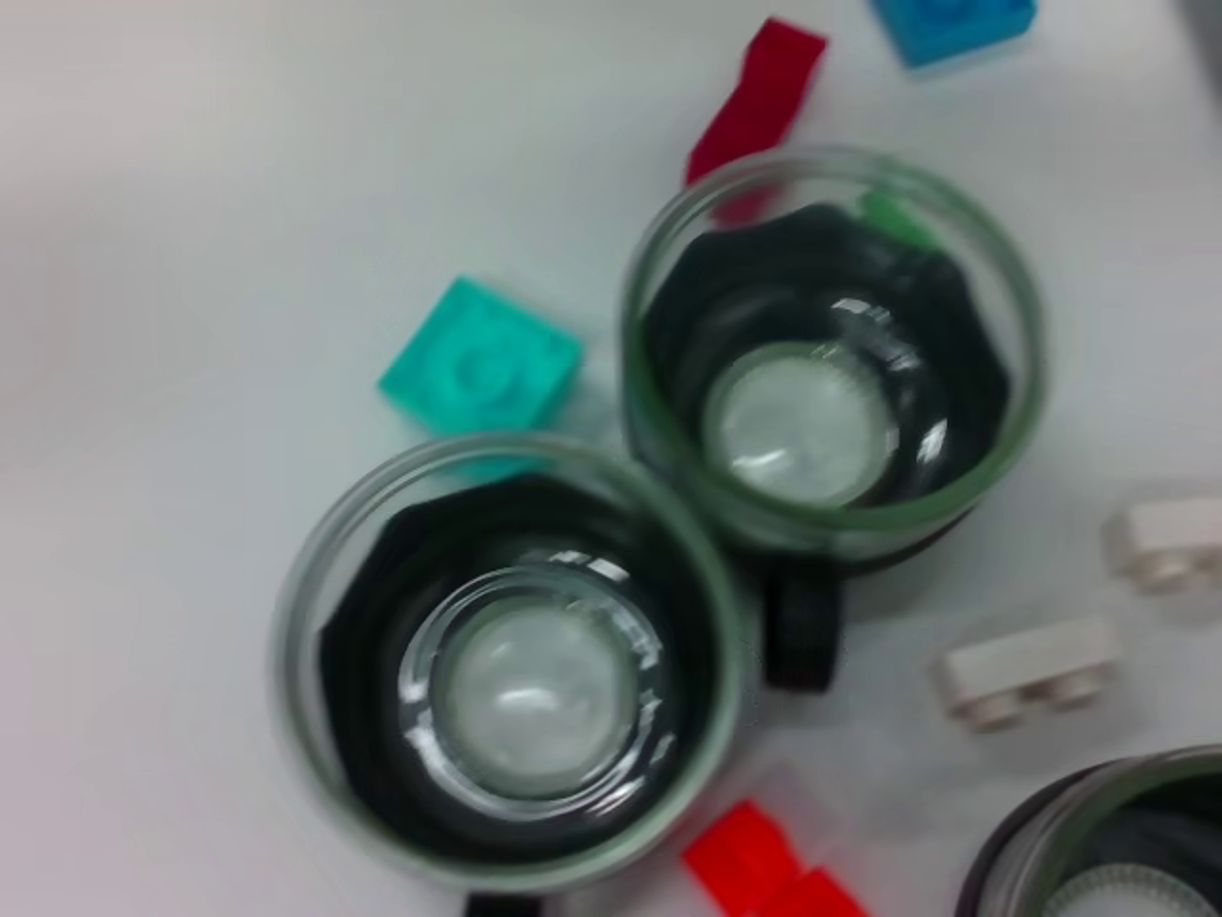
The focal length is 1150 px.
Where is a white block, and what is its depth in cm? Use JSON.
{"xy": [1054, 663], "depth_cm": 22.1}
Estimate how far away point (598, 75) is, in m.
0.28
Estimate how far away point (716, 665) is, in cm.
20.2
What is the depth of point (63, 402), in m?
0.26
